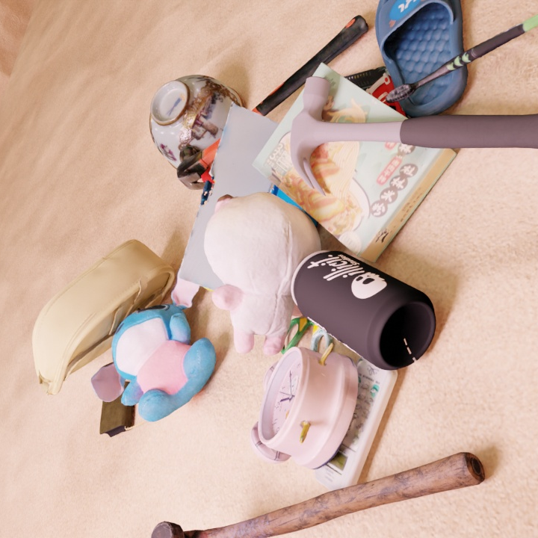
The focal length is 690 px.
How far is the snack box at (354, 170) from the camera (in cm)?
75.2
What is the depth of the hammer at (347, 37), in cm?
93.6
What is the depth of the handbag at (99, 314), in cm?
101.7
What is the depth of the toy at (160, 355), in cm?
93.9
